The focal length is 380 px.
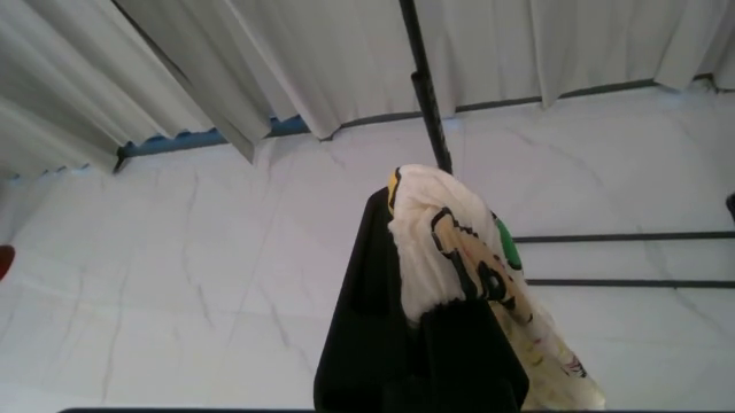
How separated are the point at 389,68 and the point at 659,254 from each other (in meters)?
1.104

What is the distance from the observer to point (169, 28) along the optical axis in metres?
1.483

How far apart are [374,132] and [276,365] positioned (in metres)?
1.035

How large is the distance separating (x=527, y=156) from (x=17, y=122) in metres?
2.588

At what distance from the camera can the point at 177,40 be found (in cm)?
150.7

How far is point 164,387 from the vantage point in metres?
1.305

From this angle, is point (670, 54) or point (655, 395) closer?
point (655, 395)

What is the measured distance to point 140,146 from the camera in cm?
220.8

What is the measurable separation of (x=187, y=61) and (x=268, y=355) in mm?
1219

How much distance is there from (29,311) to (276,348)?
4.662 feet

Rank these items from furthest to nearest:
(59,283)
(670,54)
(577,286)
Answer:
(59,283)
(670,54)
(577,286)

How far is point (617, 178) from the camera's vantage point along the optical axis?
1.205 meters

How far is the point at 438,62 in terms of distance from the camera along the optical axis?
142.2cm

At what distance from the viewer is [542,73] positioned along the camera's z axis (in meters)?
1.335

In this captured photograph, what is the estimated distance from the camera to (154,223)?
1865 millimetres

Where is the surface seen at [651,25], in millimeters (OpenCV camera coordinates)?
(942, -603, 1211)

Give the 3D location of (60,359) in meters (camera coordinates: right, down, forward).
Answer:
(-1.271, 0.630, 1.539)

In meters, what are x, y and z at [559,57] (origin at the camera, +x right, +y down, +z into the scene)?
(0.695, -0.540, 1.319)

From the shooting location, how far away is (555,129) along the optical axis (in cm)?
138.3

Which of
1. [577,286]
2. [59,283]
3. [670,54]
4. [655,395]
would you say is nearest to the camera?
[655,395]

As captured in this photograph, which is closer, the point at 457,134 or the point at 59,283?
the point at 457,134

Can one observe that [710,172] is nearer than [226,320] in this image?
Yes

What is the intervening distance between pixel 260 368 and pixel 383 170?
86.9 centimetres
